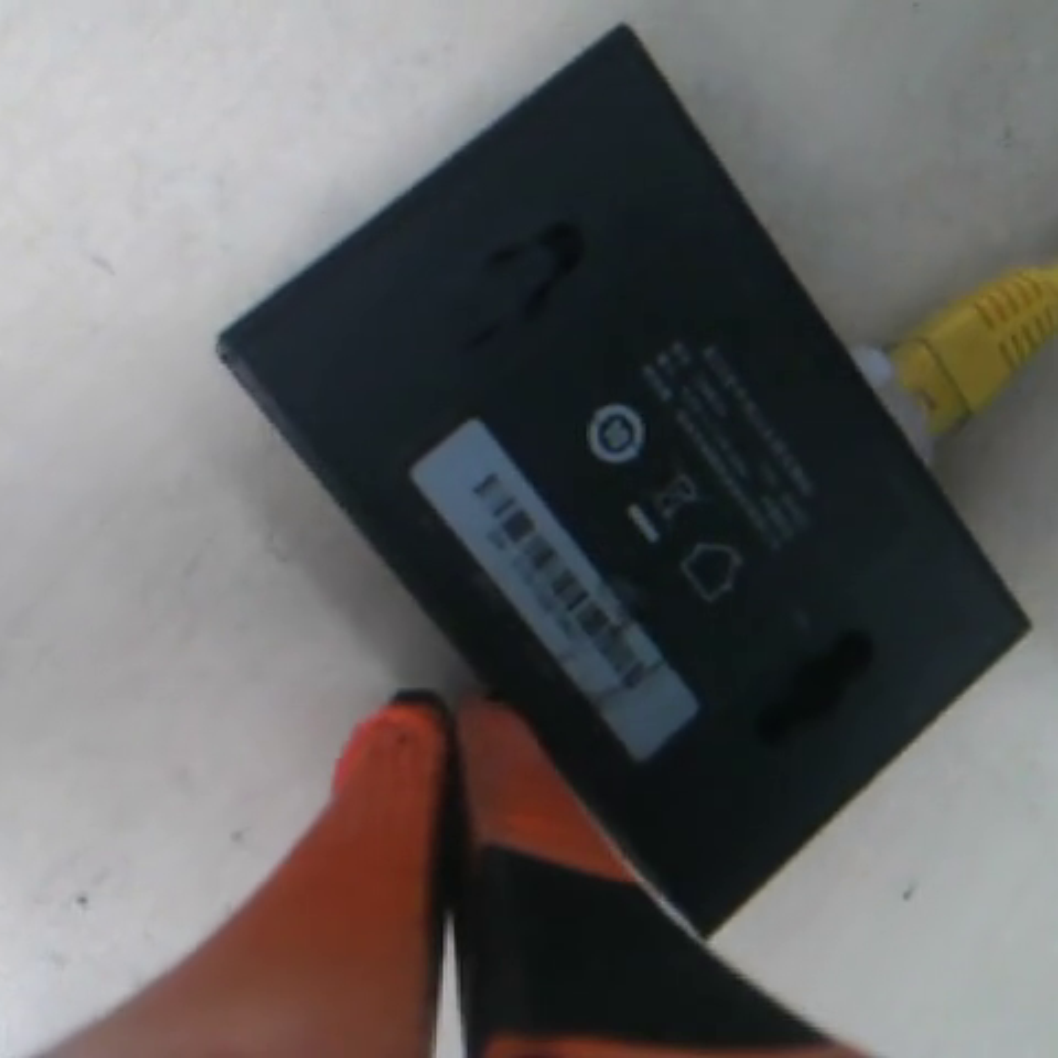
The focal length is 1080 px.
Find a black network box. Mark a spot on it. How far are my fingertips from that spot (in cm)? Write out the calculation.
Where the fingertips would meet: at (460, 769), depth: about 12.0 cm
Black network box: at (565, 384), depth: about 10.6 cm
Ahead = object depth - fingertip depth = 10.6 - 12.0 = -1.4 cm
Right of the fingertips: about 1.0 cm
Down from the fingertips: about -4.1 cm
Distance = sqrt(ahead^2 + right^2 + down^2) = sqrt((-1.4)^2 + 1.0^2 + (-4.1)^2) = 4.4 cm
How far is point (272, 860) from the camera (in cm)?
12.3
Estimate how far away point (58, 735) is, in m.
0.117
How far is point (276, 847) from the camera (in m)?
0.123
